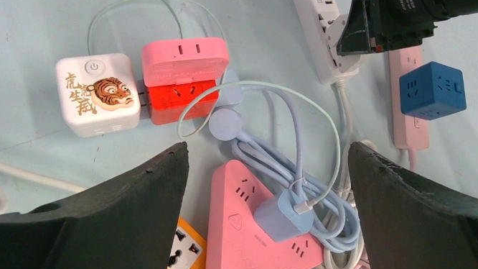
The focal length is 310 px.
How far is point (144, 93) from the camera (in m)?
0.27
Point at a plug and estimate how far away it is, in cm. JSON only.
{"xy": [285, 224], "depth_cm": 29.2}
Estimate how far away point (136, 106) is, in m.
0.26
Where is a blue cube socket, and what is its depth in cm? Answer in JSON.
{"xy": [433, 93], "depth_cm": 39.8}
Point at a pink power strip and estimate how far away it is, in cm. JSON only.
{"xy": [249, 260], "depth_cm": 28.8}
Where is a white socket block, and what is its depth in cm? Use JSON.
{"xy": [95, 78], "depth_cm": 24.9}
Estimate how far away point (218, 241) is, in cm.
28.6
